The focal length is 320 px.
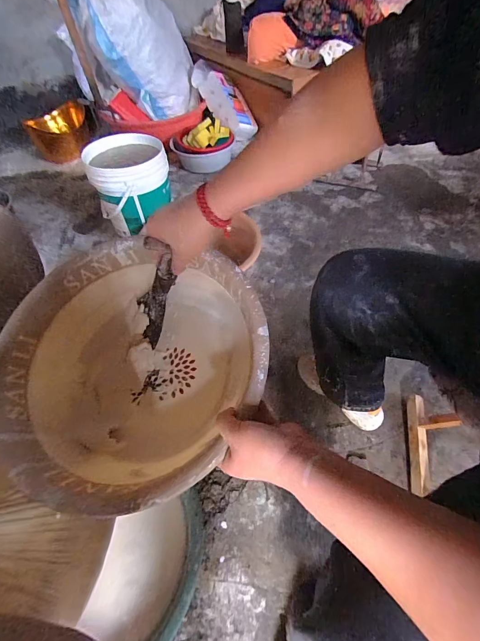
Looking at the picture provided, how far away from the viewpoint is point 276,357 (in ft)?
3.330

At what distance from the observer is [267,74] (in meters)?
1.545

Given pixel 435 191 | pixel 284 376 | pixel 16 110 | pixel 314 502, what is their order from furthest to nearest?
pixel 16 110 → pixel 435 191 → pixel 284 376 → pixel 314 502

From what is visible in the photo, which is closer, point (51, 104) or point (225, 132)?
point (225, 132)

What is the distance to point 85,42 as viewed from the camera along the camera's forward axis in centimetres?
147.3

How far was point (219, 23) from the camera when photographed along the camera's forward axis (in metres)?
1.820

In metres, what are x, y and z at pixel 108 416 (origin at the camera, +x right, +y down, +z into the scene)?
(-0.201, 0.148, 0.524)

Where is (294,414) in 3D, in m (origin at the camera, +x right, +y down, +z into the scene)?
(0.158, 0.267, 0.918)

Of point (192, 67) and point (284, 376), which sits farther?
point (192, 67)

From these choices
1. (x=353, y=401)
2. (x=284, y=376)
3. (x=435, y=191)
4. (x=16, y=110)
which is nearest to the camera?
(x=353, y=401)

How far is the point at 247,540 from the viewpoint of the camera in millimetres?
787

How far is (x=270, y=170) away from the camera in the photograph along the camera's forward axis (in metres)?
0.360

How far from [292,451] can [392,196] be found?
1.488 m

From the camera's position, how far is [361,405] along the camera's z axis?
32.97 inches

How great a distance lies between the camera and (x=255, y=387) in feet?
1.328

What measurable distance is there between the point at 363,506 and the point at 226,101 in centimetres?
198.1

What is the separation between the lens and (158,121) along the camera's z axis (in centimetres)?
179.1

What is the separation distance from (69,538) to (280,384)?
63.5 centimetres

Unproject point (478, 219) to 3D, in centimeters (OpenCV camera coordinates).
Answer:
(111.0, -46.5, 140.6)

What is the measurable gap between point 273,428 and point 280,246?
110.1 centimetres

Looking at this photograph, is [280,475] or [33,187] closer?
[280,475]

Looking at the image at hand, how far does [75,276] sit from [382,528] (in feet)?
1.726

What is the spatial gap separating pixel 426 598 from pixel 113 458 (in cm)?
40.1
